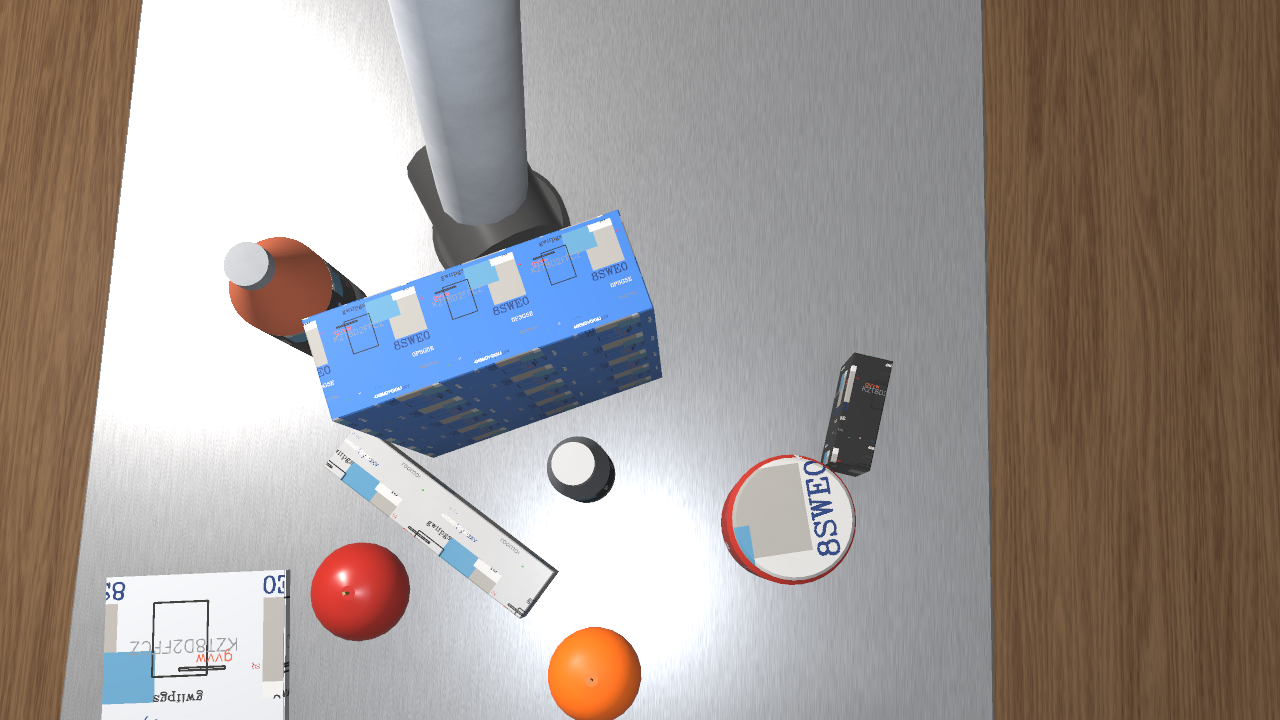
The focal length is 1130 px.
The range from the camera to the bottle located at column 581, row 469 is 78.0 cm.
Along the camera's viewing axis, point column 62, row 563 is 166.4 cm out.
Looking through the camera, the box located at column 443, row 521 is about 85.8 cm away.
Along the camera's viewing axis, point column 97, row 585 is 89.6 cm out.
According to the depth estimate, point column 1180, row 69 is 172.4 cm from the camera.
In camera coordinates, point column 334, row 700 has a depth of 87.4 cm.
